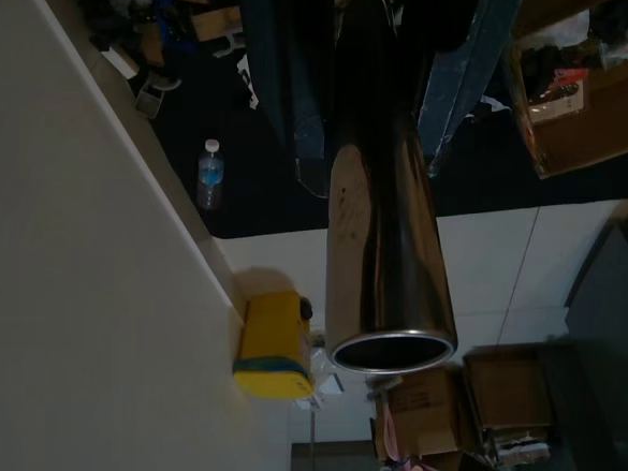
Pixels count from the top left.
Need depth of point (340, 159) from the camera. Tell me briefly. The photo places point (340, 159) at a depth of 2.7 in.
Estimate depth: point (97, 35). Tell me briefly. The distance from the camera to point (97, 35) is 27.9 in.
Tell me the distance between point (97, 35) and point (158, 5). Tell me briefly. Point (97, 35) and point (158, 5) sit about 5.1 in from each other.
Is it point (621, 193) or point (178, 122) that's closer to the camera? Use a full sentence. Between point (621, 193) and point (178, 122), the one closer to the camera is point (178, 122).
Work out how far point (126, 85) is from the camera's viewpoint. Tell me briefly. The range from the camera to point (126, 85) is 31.9 in.
